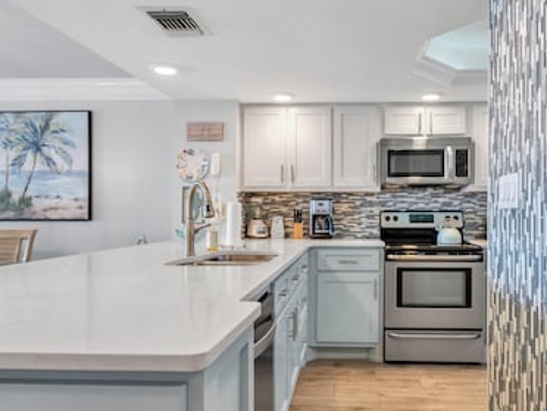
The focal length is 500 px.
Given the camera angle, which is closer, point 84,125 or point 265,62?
point 265,62

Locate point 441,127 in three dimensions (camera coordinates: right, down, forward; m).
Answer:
(1.39, -0.64, 3.93)

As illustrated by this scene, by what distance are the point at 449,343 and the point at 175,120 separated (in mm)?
2774

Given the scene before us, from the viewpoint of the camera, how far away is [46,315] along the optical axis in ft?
3.99

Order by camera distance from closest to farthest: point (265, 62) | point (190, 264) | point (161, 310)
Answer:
point (161, 310) < point (190, 264) < point (265, 62)

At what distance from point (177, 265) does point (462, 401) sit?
6.01 ft

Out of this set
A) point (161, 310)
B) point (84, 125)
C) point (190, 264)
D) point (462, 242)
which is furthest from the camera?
point (84, 125)

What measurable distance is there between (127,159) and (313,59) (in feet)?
8.51

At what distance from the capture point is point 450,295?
3.46m

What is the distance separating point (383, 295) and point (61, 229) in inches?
125

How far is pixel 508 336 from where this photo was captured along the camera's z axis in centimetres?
166

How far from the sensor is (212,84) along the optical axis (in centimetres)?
367

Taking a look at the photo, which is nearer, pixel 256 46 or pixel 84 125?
pixel 256 46

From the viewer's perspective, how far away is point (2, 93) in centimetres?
512

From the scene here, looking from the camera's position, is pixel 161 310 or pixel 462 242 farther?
pixel 462 242

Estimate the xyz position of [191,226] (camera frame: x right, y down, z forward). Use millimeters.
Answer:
(-397, 107, 2594)

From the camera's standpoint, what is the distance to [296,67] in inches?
124

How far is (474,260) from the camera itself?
11.3 feet

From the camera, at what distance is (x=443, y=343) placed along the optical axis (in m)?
3.46

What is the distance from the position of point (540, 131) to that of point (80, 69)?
412cm

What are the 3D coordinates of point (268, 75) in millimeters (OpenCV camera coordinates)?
(-18, -858, 3367)

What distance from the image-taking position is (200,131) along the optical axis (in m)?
4.19

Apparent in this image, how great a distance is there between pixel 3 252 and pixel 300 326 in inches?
117
